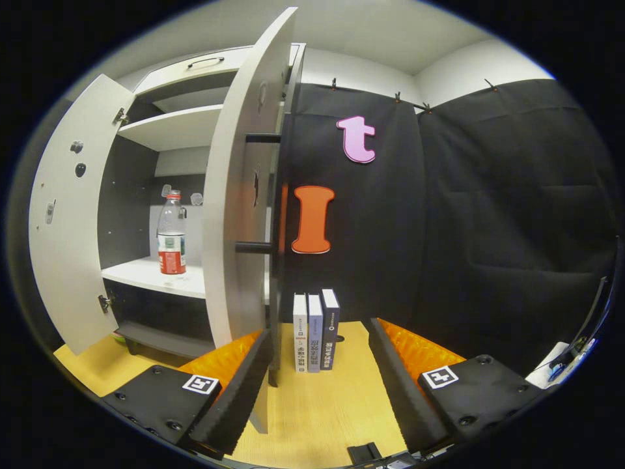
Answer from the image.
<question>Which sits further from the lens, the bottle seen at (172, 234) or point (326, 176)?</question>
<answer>point (326, 176)</answer>
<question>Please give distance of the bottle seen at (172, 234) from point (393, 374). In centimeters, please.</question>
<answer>37.7 cm</answer>
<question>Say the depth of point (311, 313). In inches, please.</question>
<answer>18.1 in</answer>
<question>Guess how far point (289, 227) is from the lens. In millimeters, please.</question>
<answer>814 mm</answer>
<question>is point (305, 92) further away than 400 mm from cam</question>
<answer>yep</answer>
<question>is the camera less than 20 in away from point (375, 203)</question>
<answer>nope</answer>
